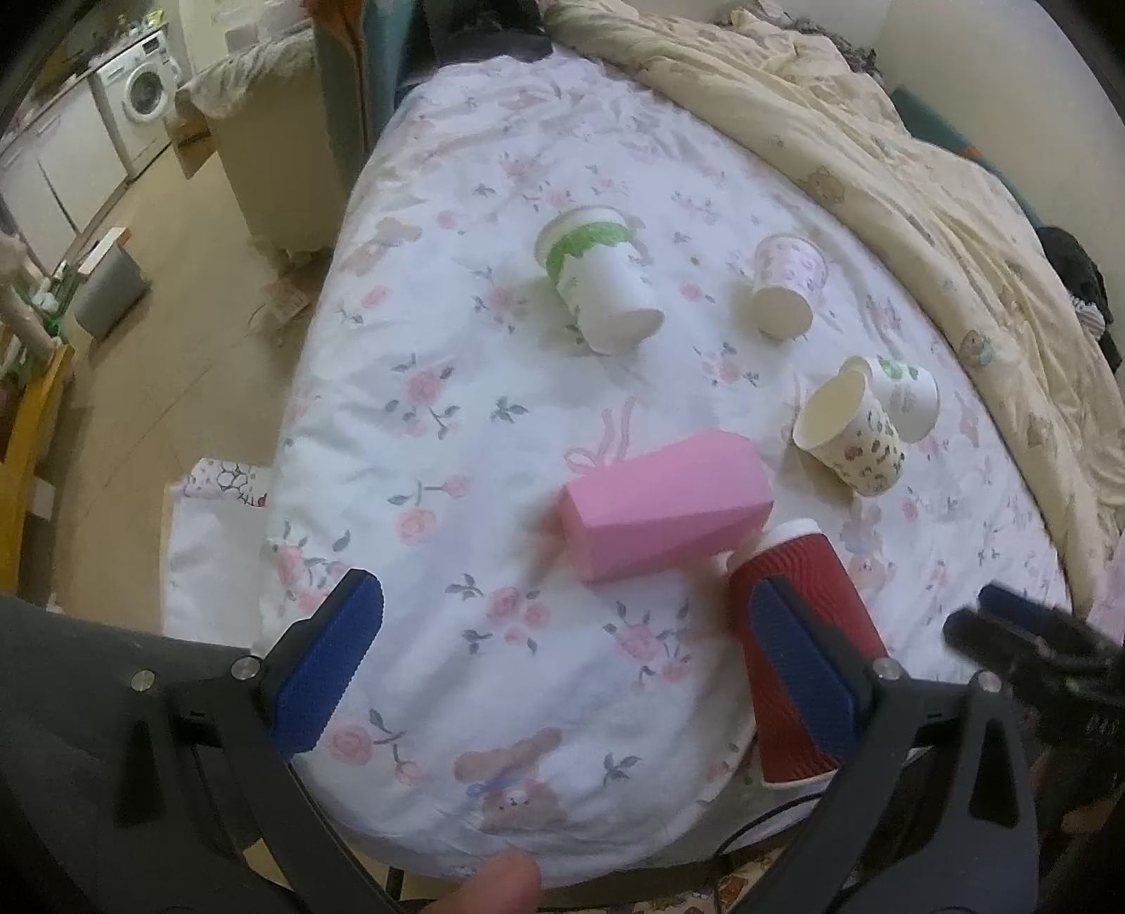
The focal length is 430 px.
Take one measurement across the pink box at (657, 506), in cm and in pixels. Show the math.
Physical span ≈ 5.8 cm
Edge pixels: (640, 455), (678, 567)
Span in pixels = sqrt((678 - 640)^2 + (567 - 455)^2) = 118 px
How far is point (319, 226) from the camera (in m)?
0.70
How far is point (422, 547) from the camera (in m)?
0.20
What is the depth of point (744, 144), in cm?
46.5
